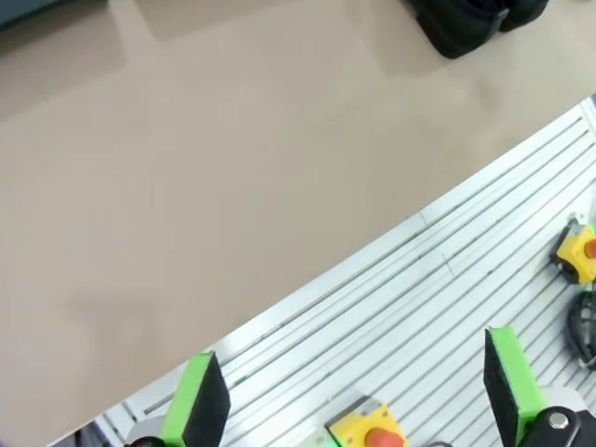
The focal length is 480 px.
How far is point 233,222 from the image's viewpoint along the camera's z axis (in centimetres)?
46.8

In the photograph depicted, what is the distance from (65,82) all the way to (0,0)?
11.0cm

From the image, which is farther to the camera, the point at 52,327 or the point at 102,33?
the point at 102,33

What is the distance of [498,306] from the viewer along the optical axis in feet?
2.356

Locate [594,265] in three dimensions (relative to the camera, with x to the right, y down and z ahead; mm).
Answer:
(504, 74, 714)

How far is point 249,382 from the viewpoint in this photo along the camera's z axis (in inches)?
23.10

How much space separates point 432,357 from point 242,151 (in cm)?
41.5

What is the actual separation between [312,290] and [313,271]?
147mm

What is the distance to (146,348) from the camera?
1.399 feet

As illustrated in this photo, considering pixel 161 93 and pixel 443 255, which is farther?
pixel 443 255

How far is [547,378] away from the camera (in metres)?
0.737

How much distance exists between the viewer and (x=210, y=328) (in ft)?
1.468

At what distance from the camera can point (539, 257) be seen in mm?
758

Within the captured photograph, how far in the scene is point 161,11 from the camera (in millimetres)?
470

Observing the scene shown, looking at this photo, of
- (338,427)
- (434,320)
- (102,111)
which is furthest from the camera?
(434,320)

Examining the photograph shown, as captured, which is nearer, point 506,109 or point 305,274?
point 305,274

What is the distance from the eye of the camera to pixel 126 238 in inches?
17.10

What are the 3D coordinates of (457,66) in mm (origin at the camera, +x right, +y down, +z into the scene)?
(207, -206, 585)

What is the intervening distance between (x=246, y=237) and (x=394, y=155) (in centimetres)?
19.4

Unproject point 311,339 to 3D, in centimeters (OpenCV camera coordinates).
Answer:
(1.6, 15.1, 61.9)

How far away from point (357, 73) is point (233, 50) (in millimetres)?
145

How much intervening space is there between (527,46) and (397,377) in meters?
0.530

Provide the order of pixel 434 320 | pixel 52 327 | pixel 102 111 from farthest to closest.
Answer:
pixel 434 320 → pixel 102 111 → pixel 52 327
